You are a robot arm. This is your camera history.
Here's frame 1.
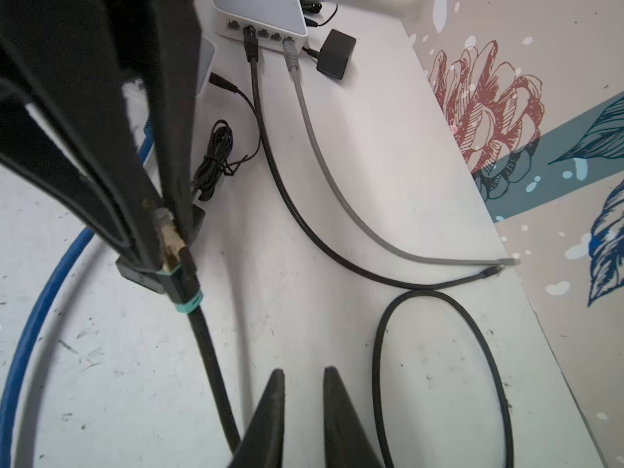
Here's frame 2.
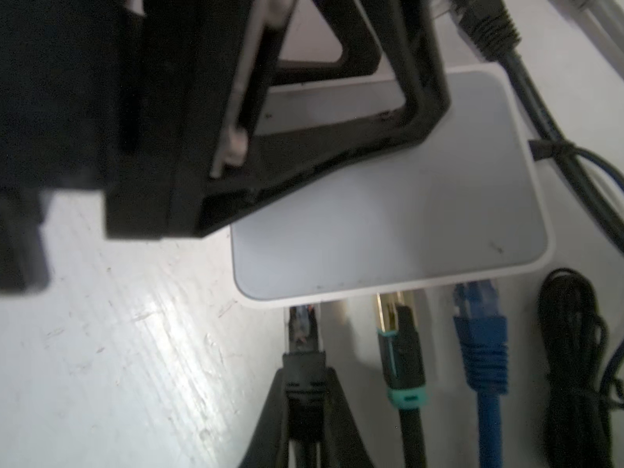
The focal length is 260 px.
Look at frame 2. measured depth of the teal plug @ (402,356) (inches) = 3.2
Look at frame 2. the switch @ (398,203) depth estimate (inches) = 3.2
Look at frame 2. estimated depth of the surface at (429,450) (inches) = 3.6
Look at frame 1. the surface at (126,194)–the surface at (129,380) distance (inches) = 4.9
